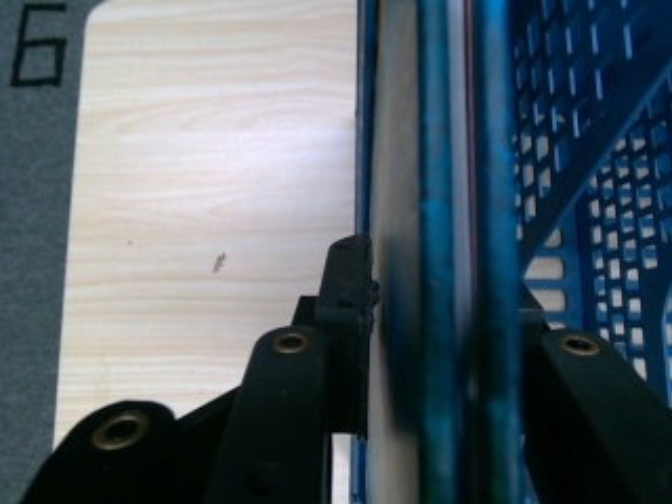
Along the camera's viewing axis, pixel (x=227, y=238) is 0.340 meters out.
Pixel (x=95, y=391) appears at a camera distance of 0.327 meters.
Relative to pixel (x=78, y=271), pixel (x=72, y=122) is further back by 0.669 meters.
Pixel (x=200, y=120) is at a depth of 0.356 meters.
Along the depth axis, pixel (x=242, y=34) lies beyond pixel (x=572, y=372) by 0.302 meters.
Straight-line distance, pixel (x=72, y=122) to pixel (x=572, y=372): 1.156 meters.
